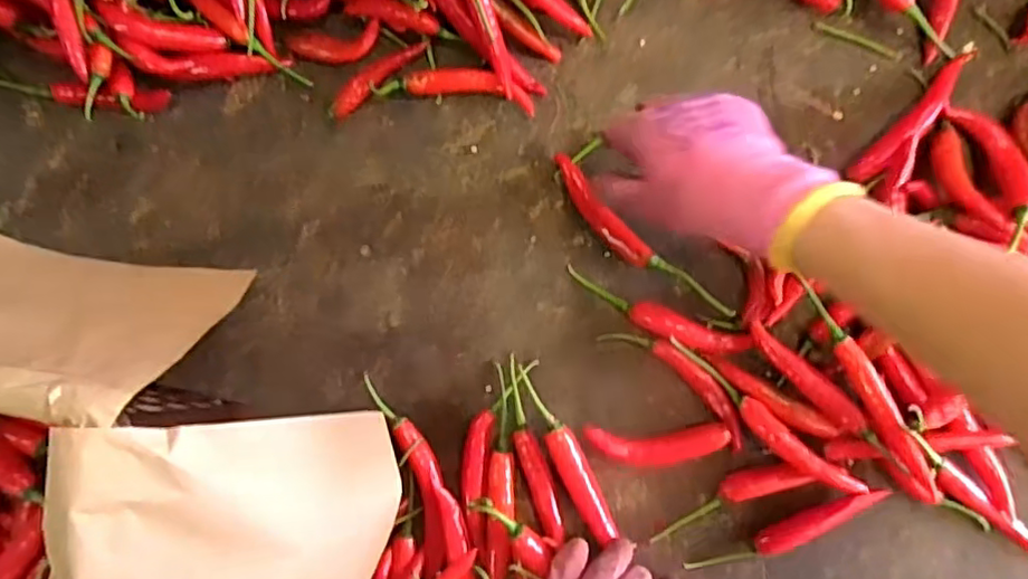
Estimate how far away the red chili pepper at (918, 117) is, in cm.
48.2
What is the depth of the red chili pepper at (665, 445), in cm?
51.4
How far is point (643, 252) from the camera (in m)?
0.516
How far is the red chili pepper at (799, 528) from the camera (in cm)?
50.2
